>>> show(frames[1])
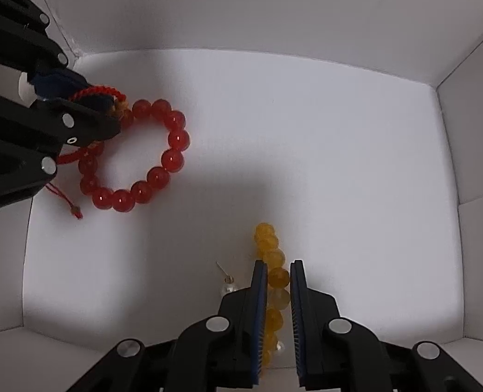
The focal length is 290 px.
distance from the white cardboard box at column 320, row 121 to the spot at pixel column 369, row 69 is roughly 74 millimeters
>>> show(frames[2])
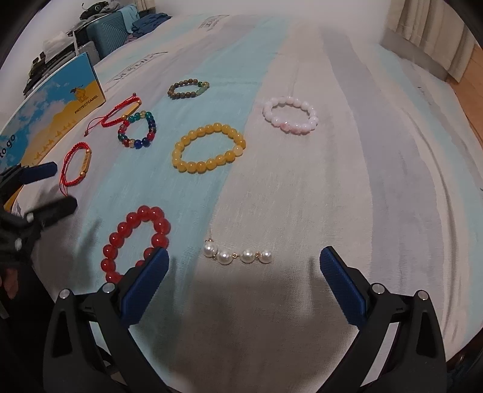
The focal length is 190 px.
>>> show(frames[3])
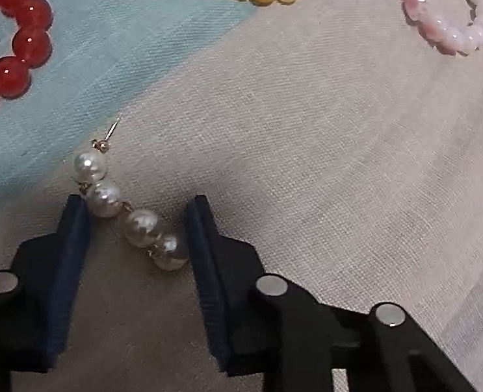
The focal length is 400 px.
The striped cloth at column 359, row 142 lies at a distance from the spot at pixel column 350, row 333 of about 76 millimeters.
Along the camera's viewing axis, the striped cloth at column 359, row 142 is 140 millimeters out.
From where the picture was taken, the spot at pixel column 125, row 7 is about 124 millimeters away.
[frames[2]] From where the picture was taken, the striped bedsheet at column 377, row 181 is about 167 millimeters away.
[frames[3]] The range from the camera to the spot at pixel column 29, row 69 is 114 millimeters.
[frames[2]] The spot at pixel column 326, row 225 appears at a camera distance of 144 millimeters.
